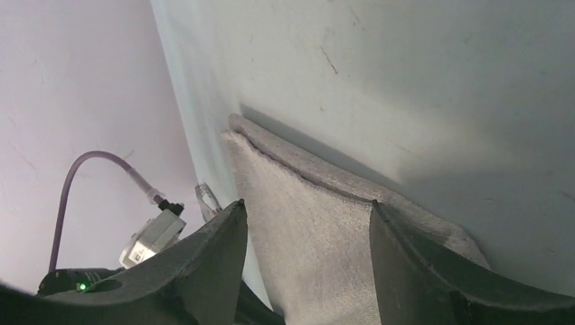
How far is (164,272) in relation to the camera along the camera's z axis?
0.081m

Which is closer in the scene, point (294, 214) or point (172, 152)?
point (294, 214)

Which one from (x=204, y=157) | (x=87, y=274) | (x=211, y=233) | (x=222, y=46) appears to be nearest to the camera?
(x=211, y=233)

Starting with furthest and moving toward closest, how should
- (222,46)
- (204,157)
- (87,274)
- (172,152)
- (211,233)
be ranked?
1. (172,152)
2. (204,157)
3. (87,274)
4. (222,46)
5. (211,233)

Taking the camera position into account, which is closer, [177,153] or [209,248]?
[209,248]

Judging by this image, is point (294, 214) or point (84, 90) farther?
point (84, 90)

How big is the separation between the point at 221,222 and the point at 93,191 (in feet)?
2.615

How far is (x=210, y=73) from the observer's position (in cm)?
38.1

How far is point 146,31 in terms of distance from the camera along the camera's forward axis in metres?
0.721

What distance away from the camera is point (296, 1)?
0.171 meters

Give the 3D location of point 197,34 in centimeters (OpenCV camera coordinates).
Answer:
(-8.7, -12.4, 38.4)

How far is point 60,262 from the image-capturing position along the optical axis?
85.4 centimetres

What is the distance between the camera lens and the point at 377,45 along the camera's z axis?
12.7cm

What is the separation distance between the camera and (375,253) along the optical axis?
0.137m

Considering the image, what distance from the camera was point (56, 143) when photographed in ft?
2.442

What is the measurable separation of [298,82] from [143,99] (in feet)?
2.135

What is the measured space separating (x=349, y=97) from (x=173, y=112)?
712 mm

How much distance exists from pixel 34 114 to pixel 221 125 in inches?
18.72

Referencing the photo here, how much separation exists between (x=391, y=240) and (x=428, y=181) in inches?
1.07

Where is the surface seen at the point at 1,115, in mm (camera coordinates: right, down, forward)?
(-484, -80, 685)

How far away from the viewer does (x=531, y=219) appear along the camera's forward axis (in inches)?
3.61

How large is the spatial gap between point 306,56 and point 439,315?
135 mm

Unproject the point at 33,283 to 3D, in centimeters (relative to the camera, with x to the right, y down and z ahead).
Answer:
(-53.4, 25.7, 84.9)
